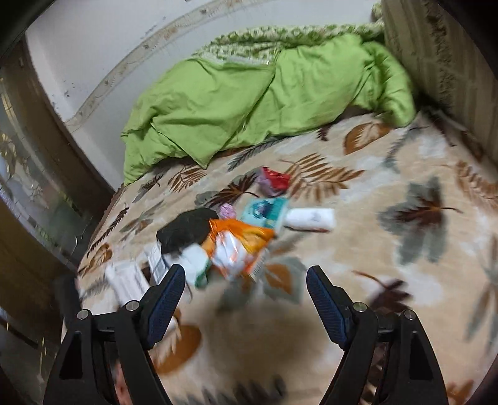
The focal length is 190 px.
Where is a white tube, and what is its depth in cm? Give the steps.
Location: (310, 218)
Opposite edges: (309, 207), (309, 231)
Size in pixels = 231 − 207 = 24 px
Actual size ≈ 3.1 cm
Depth = focal length × actual size ÷ size in pixels = 190 × 3.1 ÷ 24 = 24.5 cm
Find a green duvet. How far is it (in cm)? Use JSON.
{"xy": [249, 93], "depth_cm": 43.6}
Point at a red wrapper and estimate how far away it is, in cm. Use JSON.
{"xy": [274, 181], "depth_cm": 29.8}
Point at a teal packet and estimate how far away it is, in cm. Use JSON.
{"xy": [265, 210], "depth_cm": 27.2}
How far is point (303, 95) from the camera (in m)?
0.413
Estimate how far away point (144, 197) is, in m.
0.546
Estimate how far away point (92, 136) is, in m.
0.818
